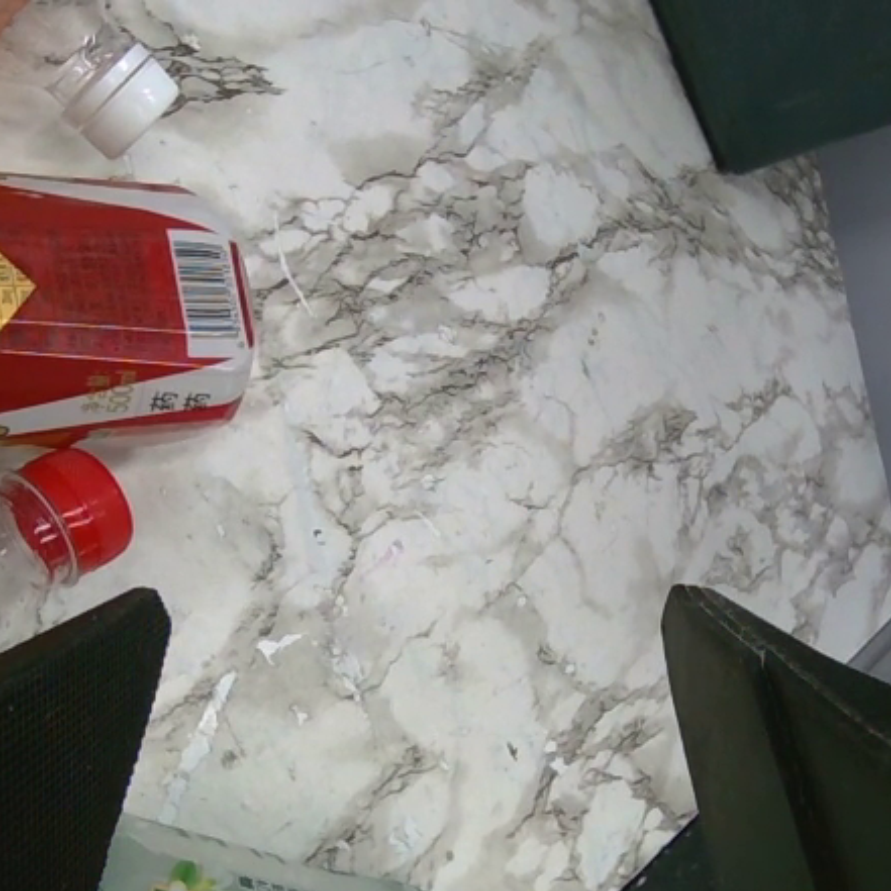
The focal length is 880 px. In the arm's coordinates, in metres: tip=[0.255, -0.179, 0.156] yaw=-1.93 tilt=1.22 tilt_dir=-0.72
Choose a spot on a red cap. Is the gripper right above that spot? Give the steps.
Red cap: pixel (73, 483)
Going straight down, the gripper lands at: (72, 635)
Error right in the image: about -0.020 m
Error up in the image: about 0.034 m
Image right, in the arm's axes = (cos(yaw), sin(yaw)) = (cos(-1.93), sin(-1.93)) = (-0.352, -0.936)
Image up, in the arm's axes = (-sin(yaw), cos(yaw)) = (0.936, -0.352)
Move = error right * image right + error up * image up = -0.020 * (-0.352, -0.936) + 0.034 * (0.936, -0.352) = (0.039, 0.007) m
New position = tip + move = (0.255, -0.179) + (0.039, 0.007) = (0.294, -0.172) m
Distance to move = sqrt(0.039^2 + 0.007^2) = 0.040 m
Lined up (within 0.02 m)? 0.040 >= 0.02, so no
